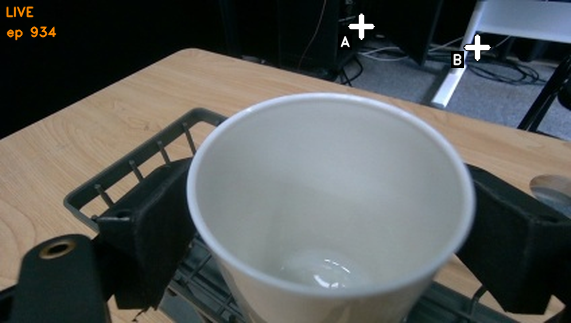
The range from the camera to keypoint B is 1.69m.
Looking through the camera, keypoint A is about 1.69m away.
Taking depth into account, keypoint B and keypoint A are 0.69m apart.
